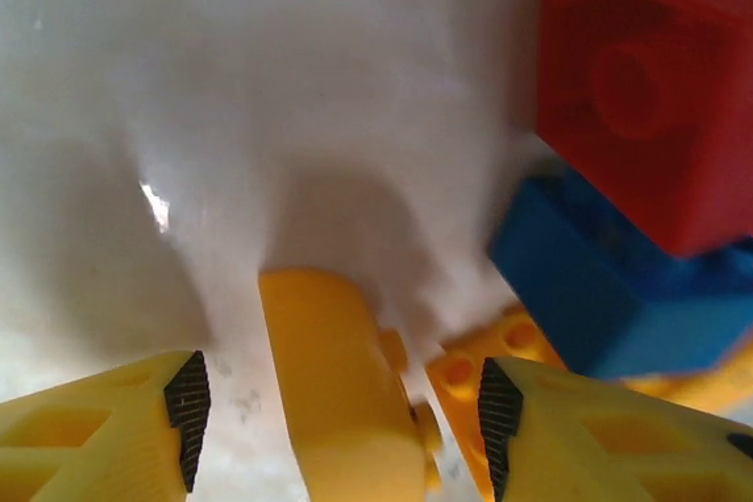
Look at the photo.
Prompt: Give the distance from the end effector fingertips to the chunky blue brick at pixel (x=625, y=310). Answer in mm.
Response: 48 mm

